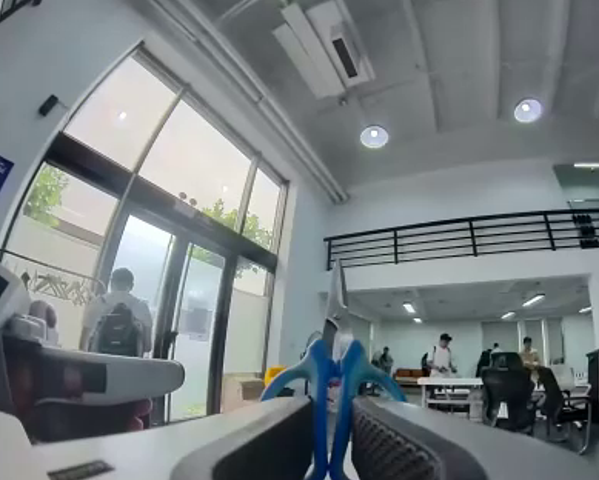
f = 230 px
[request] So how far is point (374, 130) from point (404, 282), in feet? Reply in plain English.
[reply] About 9.0ft apart.
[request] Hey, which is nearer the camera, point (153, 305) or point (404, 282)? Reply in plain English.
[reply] point (153, 305)
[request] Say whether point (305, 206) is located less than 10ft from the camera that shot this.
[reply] nope
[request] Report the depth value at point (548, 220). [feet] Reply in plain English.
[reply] Maybe 8.8ft.
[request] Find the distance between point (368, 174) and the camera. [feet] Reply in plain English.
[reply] Maybe 17.7ft.
